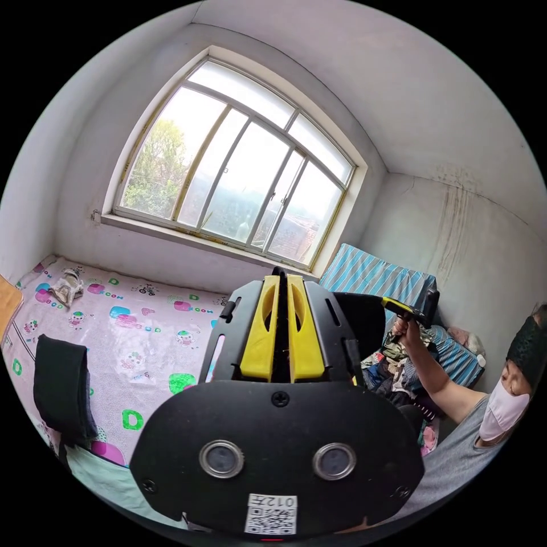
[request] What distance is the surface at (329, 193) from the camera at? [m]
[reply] 2.13 m
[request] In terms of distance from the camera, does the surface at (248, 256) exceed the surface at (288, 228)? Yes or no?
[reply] no
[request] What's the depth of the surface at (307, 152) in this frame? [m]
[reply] 1.62 m
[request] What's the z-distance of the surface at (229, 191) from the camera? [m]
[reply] 1.46 m
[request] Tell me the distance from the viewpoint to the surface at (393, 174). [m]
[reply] 2.19 m
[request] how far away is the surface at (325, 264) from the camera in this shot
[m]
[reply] 2.32 m
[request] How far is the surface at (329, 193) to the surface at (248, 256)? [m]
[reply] 1.57 m
